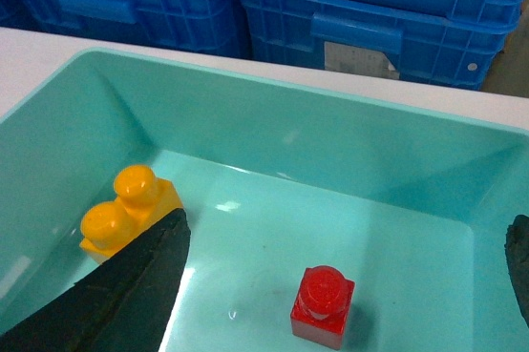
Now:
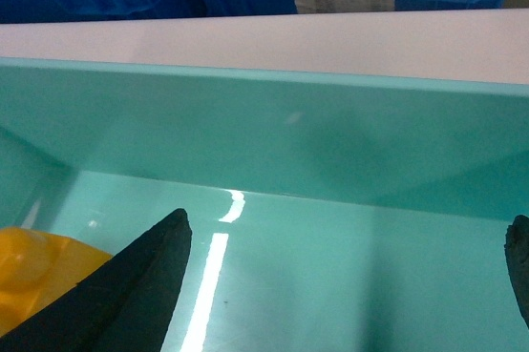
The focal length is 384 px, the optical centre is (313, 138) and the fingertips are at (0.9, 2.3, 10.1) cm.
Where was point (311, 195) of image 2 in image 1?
[328, 186]
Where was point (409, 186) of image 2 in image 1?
[396, 185]
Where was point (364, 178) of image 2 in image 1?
[365, 176]
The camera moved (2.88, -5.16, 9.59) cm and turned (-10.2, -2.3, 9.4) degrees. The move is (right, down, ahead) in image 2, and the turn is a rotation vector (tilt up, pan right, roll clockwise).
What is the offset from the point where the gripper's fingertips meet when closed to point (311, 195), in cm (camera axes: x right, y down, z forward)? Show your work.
In image 1: (328, 186)
Lens distortion: small
Corrected for the turn = (328, 186) rotated by (10.2, 2.3, -9.4) degrees = (345, 113)
Parallax in y = 113 - 195 = -82 px
Pixels from centre = 113 - 138 = -25 px
Depth = (focal length · move down - pixels from centre · move ahead) / parallax = (384 · (-5.16) - (-25) · 9.59) / (-82) = (-1981.44 - (-239.75)) / (-82) = -1741.69 / (-82) = 21.2 cm
Right of the camera = (x - centre x) · depth / focal length = (311 - 313) · 21.2 / 384 = -0.1 cm
Down from the camera = (y - centre y) · depth / focal length = (195 - 138) · 21.2 / 384 = 3.1 cm
Offset = (right, down, depth) - fingertips = (-0.1, 3.1, 21.2) - (0.9, 2.3, 10.1) = (-1.0, 0.8, 11.1) cm
Between the fingers? no
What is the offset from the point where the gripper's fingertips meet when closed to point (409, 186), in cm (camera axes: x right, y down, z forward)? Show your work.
In image 1: (396, 185)
Lens distortion: small
Corrected for the turn = (396, 185) rotated by (10.2, 2.3, -9.4) degrees = (413, 101)
Parallax in y = 101 - 186 = -85 px
Pixels from centre = 101 - 138 = -37 px
Depth = (focal length · move down - pixels from centre · move ahead) / parallax = (384 · (-5.16) - (-37) · 9.59) / (-85) = (-1981.44 - (-354.83)) / (-85) = -1626.61 / (-85) = 19.1 cm
Right of the camera = (x - centre x) · depth / focal length = (409 - 313) · 19.1 / 384 = 4.8 cm
Down from the camera = (y - centre y) · depth / focal length = (186 - 138) · 19.1 / 384 = 2.4 cm
Offset = (right, down, depth) - fingertips = (4.8, 2.4, 19.1) - (0.9, 2.3, 10.1) = (3.9, 0.1, 9.0) cm
Between the fingers? no
